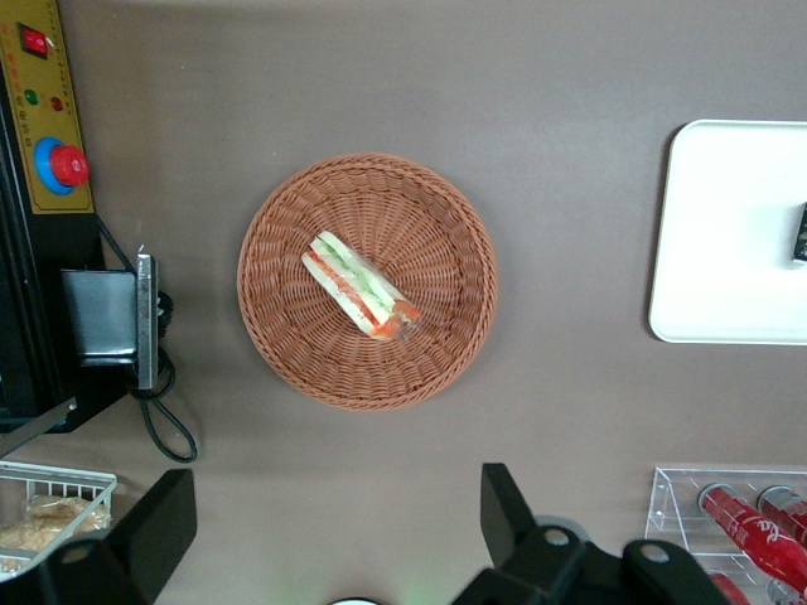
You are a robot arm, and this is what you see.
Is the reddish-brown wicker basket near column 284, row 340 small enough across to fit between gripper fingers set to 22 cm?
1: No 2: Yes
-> 1: No
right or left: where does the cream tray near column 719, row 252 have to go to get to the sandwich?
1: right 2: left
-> 2: left
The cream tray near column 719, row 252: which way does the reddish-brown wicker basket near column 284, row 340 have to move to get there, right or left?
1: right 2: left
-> 1: right
